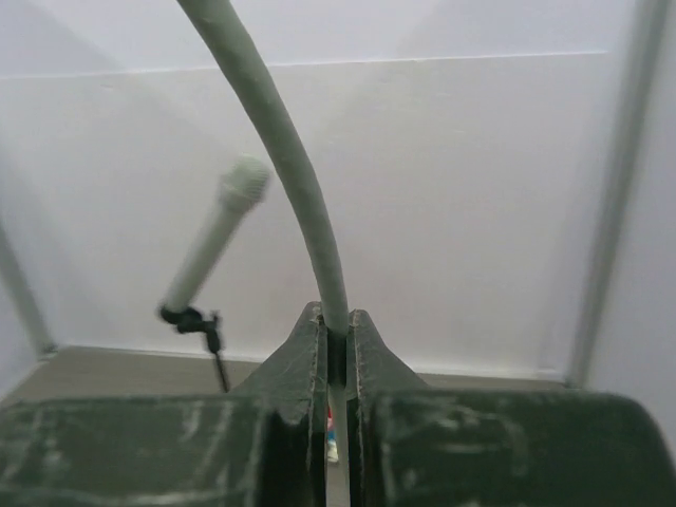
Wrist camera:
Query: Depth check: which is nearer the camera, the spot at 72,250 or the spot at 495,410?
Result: The spot at 495,410
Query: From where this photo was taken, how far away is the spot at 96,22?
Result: Approximately 73.9 cm
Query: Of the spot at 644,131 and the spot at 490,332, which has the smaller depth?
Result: The spot at 644,131
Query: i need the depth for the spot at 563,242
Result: Approximately 73.8 cm
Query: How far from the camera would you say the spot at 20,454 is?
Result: Approximately 3.2 cm
